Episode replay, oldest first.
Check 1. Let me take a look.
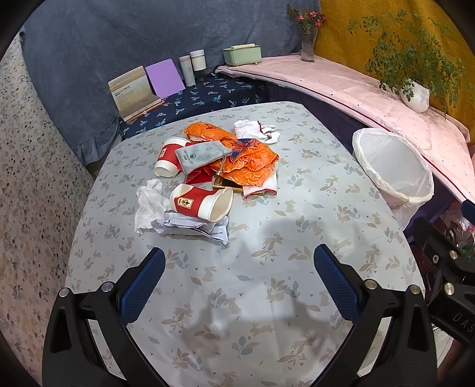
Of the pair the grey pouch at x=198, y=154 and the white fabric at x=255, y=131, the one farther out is the white fabric.
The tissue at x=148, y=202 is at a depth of 29 cm.
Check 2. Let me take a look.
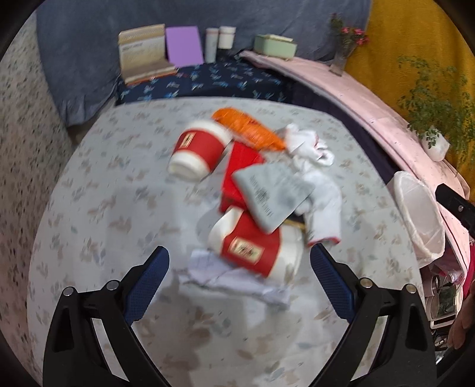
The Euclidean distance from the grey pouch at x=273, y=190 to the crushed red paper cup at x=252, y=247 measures 8 cm.
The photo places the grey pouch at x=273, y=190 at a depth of 21 cm.
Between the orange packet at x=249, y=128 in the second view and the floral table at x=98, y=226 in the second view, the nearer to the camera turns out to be the floral table.
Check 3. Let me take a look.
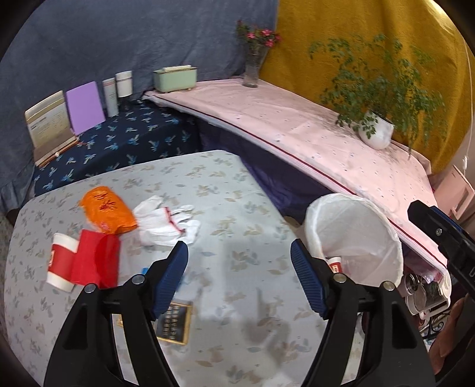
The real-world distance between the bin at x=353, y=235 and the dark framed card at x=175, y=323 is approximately 46 cm.
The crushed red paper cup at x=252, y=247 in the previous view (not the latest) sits 15 cm from the camera.
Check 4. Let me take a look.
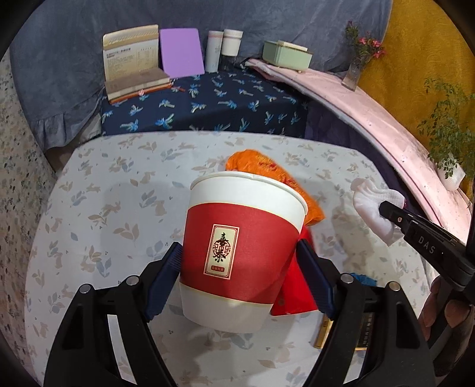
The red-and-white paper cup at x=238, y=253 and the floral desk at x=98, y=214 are 21 cm apart.
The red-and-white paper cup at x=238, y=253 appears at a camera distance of 9 cm.
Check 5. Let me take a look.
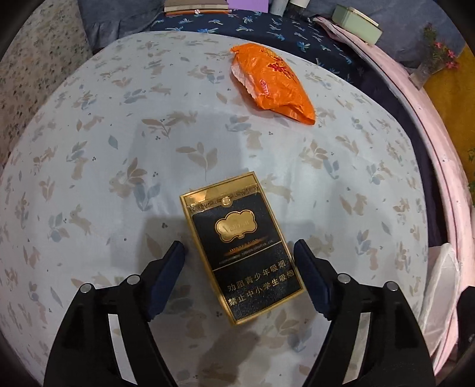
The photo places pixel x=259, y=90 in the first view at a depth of 82 cm.
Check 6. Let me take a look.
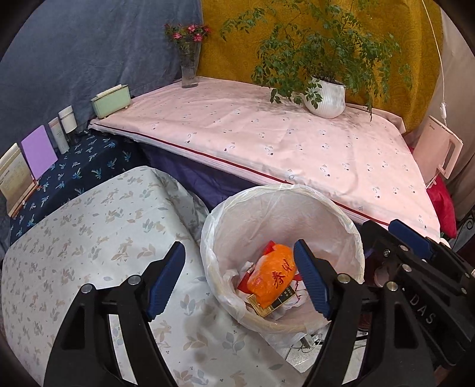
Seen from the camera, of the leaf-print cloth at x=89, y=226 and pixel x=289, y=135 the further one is pixel x=289, y=135.
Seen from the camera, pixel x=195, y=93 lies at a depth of 76 cm.
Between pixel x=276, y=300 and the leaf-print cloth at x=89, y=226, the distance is 41 cm.
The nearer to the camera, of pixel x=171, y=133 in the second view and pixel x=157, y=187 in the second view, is pixel x=157, y=187 in the second view.
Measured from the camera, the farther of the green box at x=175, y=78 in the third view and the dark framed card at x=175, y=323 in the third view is the green box.
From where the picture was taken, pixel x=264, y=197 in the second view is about 21 cm away.
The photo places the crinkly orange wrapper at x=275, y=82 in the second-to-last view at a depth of 16 cm.
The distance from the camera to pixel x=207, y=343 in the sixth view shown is 16 cm.
